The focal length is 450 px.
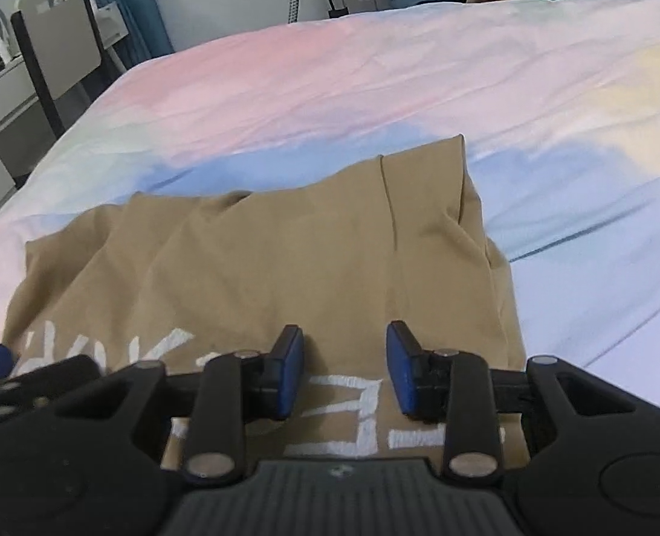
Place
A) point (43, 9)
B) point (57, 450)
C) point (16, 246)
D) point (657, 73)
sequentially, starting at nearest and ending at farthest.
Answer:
point (57, 450) < point (657, 73) < point (16, 246) < point (43, 9)

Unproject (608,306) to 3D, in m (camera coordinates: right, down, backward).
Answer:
(0.127, 0.020, -0.178)

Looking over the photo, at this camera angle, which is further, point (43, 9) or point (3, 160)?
point (3, 160)

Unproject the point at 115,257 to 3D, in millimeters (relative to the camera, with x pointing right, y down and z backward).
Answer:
(-105, -4, -202)

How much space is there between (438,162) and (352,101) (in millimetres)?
221

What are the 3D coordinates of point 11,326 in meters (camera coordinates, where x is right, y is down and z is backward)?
(-0.169, 0.035, -0.194)

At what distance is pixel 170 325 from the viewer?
16.6 cm

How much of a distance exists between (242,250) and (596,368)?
6.16 inches

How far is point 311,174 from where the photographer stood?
0.31 metres

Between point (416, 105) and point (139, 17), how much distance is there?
1732 millimetres

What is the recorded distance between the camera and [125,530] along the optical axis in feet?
0.15

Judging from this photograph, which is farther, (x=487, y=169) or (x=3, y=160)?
(x=3, y=160)

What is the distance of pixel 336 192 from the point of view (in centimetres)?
18.7

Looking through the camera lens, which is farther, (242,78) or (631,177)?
(242,78)

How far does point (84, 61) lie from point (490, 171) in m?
1.45

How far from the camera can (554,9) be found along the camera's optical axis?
40.9 centimetres

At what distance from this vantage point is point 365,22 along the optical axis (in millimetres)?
512

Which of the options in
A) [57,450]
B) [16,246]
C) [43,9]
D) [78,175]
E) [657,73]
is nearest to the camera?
[57,450]

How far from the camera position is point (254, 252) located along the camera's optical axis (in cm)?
17.9

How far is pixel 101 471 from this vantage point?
2.13 inches

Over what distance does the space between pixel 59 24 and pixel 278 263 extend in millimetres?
1406

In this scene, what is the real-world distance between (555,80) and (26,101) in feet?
4.62

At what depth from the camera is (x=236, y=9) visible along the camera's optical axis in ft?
5.03
